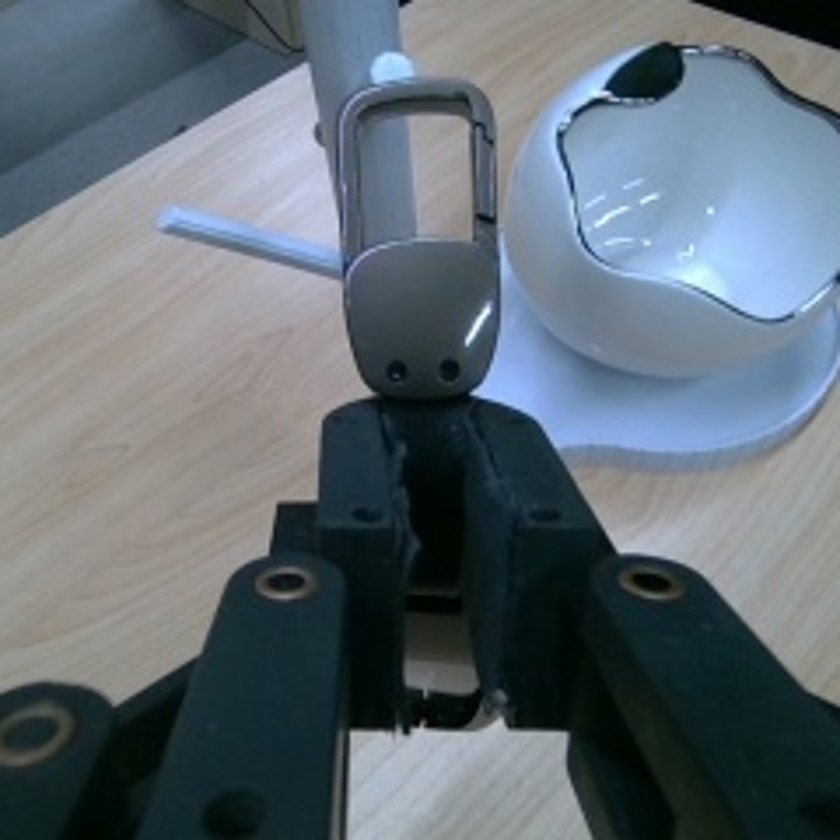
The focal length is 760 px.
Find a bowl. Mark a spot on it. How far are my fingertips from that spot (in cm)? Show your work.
Where the fingertips would meet: pixel (411, 470), depth ≈ 11.4 cm
Bowl: pixel (684, 232), depth ≈ 34.2 cm
Ahead = object depth − fingertip depth = 34.2 − 11.4 = 22.8 cm
Right of the fingertips ≈ 14.3 cm
Down from the fingertips ≈ -9.2 cm
Distance = √(ahead² + right² + down²) = √(22.8² + 14.3² + (-9.2)²) = 28.4 cm
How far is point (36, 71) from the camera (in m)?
1.67
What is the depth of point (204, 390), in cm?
36.5
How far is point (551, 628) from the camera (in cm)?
8.1
